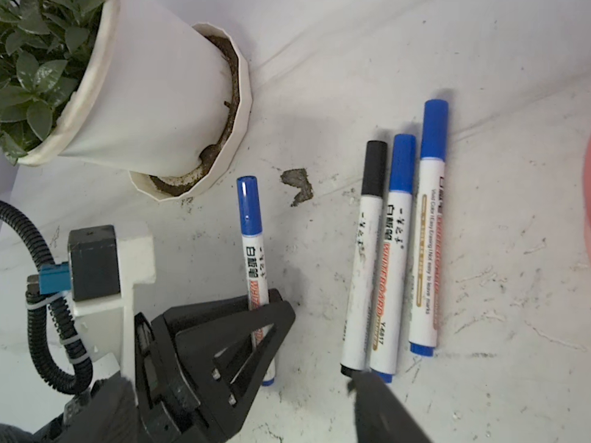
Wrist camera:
* **the black cap at 377,148 left or right of hand:** right
* **fingertips to the black cap at 377,148 along approach axis:** 17.8 centimeters
* **the plant pot at 145,113 horizontal side vs hand:** left
* **the blue pen cap at 247,183 depth:** 25.8 centimeters
* **lateral correction for the blue pen cap at 247,183:** 0.8 centimeters to the right
